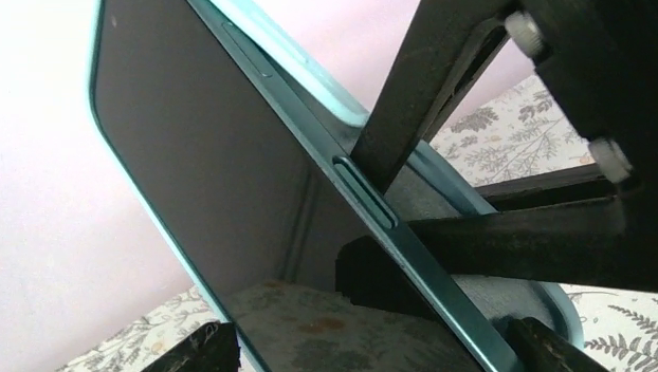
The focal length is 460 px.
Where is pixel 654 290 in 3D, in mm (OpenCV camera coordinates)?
(46, 15, 62)

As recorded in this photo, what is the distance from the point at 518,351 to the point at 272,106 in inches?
2.67

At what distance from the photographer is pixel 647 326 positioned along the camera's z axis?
28.0 centimetres

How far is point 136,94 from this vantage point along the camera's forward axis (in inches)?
5.14

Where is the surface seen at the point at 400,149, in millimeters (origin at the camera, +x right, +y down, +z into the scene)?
(13, -7, 85)

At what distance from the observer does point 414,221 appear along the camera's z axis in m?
0.10

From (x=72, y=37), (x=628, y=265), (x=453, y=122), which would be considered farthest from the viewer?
(x=453, y=122)

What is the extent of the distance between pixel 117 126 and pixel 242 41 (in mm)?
65

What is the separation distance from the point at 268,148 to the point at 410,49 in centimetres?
4.1

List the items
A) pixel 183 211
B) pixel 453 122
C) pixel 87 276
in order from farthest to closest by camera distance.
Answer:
pixel 453 122 > pixel 87 276 > pixel 183 211

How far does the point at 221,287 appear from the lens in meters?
0.14

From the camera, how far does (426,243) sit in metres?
0.09

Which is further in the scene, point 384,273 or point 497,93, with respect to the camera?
point 497,93

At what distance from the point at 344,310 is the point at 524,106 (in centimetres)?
47.1

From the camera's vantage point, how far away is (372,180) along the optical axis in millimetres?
93

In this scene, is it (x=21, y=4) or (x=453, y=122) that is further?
(x=453, y=122)

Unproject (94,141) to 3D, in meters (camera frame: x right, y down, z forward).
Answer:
(-0.181, -0.035, 0.365)

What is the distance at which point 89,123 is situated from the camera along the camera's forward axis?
0.36m

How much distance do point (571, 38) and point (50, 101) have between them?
1.208 ft

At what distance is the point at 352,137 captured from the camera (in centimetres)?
9.8

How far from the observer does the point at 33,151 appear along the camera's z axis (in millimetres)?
349

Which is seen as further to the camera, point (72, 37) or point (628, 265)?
point (72, 37)

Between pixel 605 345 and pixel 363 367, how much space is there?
0.25 metres
